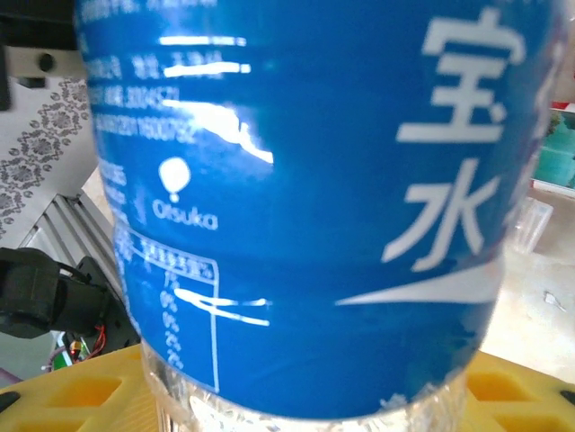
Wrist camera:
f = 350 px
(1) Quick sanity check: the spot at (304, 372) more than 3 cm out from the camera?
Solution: Yes.
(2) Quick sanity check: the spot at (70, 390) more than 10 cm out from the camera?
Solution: No.
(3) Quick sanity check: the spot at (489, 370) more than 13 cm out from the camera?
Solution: No.
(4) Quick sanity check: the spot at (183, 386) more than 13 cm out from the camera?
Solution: No.
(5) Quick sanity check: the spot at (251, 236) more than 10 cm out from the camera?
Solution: No.
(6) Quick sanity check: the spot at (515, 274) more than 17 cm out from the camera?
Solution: Yes.
